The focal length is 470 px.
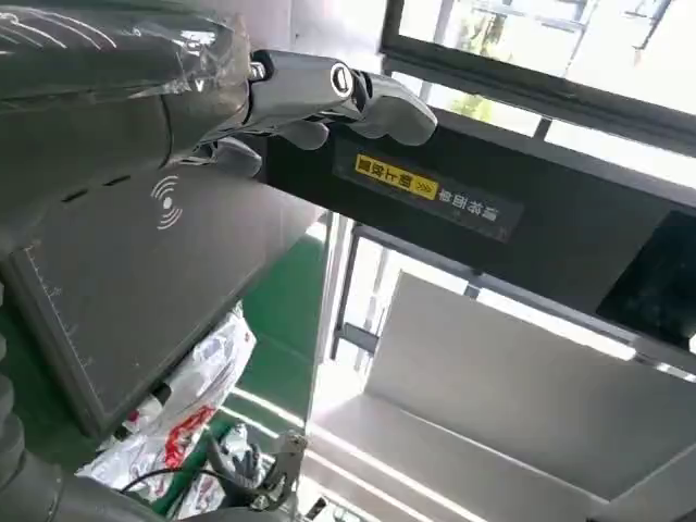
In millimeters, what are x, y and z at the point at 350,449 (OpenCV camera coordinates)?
(16, 1442, 3549)

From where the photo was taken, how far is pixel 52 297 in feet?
1.084

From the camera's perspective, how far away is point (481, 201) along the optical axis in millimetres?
447

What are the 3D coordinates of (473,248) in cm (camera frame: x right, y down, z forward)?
(12.6, -1.3, 48.1)

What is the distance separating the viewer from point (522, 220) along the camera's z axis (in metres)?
0.438

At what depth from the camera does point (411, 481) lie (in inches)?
133.82

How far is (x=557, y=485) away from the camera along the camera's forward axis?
3317mm

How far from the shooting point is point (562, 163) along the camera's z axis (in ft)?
1.304

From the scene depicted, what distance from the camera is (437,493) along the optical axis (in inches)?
131.47

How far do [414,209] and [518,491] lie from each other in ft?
11.386

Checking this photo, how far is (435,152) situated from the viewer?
44.1cm

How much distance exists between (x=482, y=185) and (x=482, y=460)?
349.5 centimetres

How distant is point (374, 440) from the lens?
3583 millimetres

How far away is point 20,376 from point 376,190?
0.371 metres

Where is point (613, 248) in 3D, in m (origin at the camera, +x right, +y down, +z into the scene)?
(0.227, -0.011, 0.410)

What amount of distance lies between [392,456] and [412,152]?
3451 mm

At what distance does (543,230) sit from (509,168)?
0.218 feet
